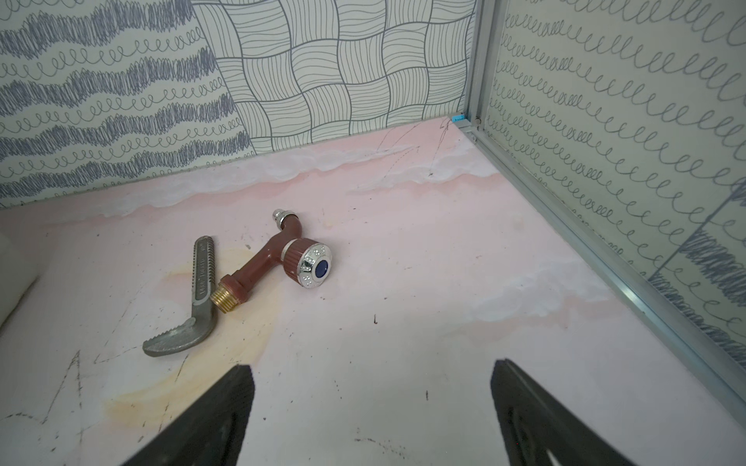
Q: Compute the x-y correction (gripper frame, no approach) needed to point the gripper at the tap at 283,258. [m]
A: Shift 0.078m left and 0.038m down.
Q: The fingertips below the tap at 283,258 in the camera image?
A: Yes.
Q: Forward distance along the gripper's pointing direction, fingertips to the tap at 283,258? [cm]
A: That'd be 13.2cm.
